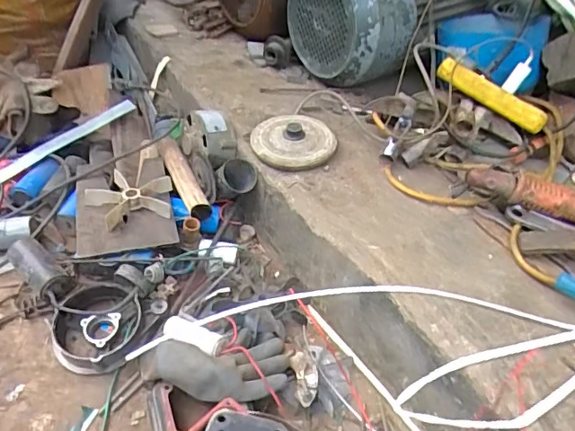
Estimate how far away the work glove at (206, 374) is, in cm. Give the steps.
Edge pixels: (139, 368), (289, 365)
Physical size ≈ 19.0 cm
Apparent size = sqrt((289 - 139)^2 + (368 - 365)^2) = 150 px
Focal length ≈ 500 px
Depth = focal length * physical size / apparent size = 500 * 19.0 / 150 = 63.3 cm
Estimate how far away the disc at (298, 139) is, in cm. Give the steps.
Edge pixels: (250, 145), (337, 140)
Physical size ≈ 14.8 cm
Apparent size = sqrt((337 - 250)^2 + (145 - 140)^2) = 87 px
Depth = focal length * physical size / apparent size = 500 * 14.8 / 87 = 85.1 cm
